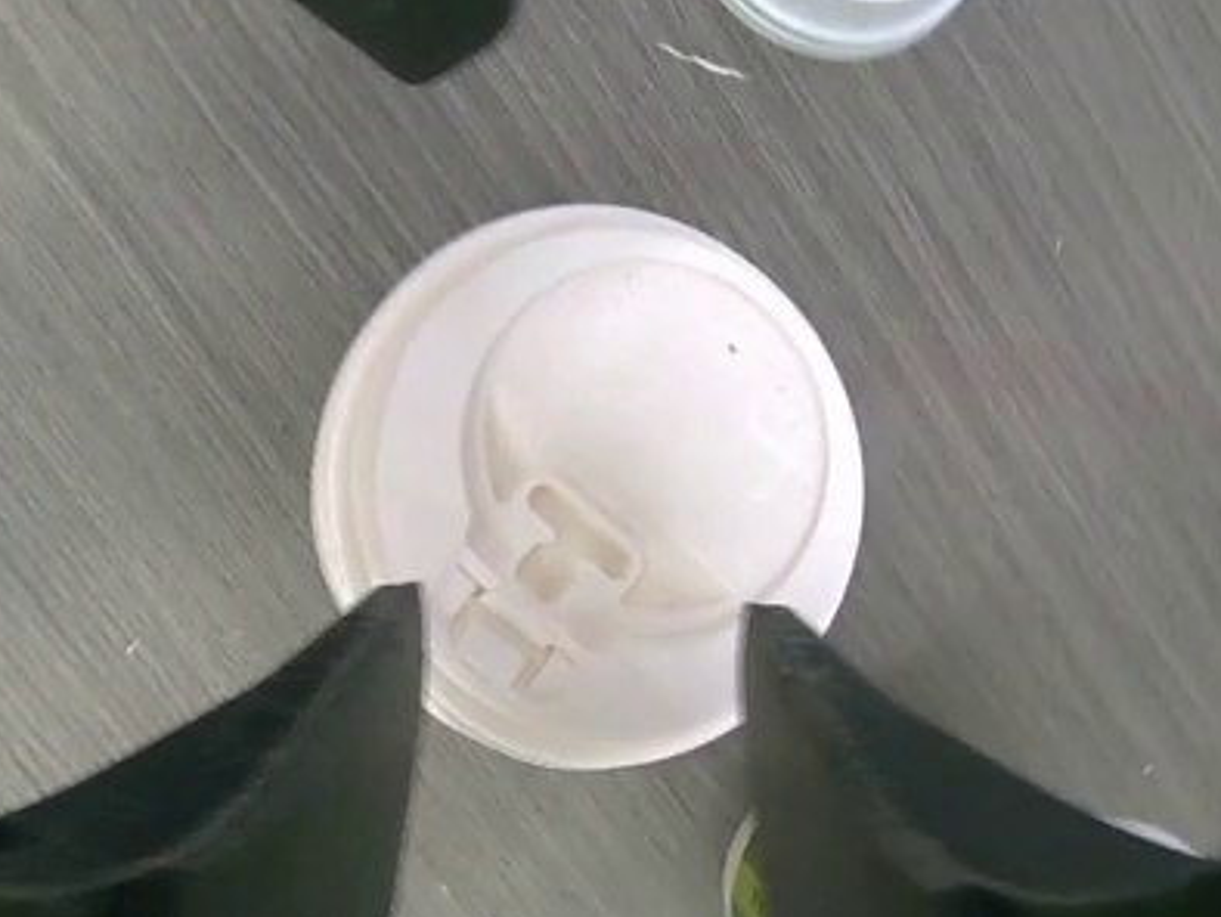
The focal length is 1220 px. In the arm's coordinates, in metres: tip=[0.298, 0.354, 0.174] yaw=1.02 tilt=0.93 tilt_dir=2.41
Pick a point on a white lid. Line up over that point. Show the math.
White lid: at (590, 429)
Where the gripper would land: (530, 616)
Offset right in the image ≈ 0.009 m
Offset up in the image ≈ 0.028 m
Image right, in the arm's axes = (cos(yaw), sin(yaw)) = (cos(1.02), sin(1.02)) = (0.523, 0.852)
Image up, in the arm's axes = (-sin(yaw), cos(yaw)) = (-0.852, 0.523)
Move = offset right · image right + offset up · image up = 0.009 · (0.523, 0.852) + 0.028 · (-0.852, 0.523) = (-0.019, 0.022) m
Target = tip + move = (0.298, 0.354) + (-0.019, 0.022) = (0.279, 0.376) m
Distance to move = √((-0.019)² + 0.022²) = 0.029 m
Lined up before moving (within 0.02 m)? 0.029 ≥ 0.02, so no
